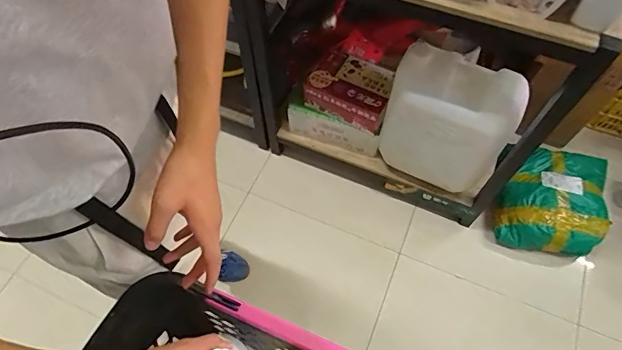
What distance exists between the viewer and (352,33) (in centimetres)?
139.6

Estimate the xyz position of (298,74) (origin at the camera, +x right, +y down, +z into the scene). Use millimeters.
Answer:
(-46, -382, 1554)

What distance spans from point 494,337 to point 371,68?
91.7cm

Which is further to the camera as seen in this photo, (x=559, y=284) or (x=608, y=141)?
(x=608, y=141)

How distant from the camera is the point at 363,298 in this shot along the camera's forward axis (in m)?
1.371

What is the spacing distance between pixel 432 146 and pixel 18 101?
103.4 cm

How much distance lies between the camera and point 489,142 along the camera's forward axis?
1035 mm

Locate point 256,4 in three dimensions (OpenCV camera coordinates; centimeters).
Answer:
(-13.8, -42.7, 103.0)

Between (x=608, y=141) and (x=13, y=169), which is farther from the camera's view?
(x=608, y=141)

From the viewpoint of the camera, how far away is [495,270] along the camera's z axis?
1348mm

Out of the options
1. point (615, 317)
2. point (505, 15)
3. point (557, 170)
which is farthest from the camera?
point (557, 170)

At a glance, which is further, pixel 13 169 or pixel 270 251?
pixel 270 251

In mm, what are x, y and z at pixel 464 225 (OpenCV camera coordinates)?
(527, 174, 1408)

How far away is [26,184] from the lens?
13.42 inches

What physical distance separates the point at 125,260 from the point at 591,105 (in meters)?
1.352

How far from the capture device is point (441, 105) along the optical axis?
1048 mm

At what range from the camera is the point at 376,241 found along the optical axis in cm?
143.2

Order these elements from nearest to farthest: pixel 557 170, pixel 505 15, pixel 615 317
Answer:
pixel 505 15 < pixel 615 317 < pixel 557 170

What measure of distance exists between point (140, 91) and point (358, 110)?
0.906 metres

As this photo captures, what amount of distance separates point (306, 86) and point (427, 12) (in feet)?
1.699

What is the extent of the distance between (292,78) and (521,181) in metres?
0.898

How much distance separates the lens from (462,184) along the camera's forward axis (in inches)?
48.68

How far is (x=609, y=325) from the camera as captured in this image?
121.3 cm
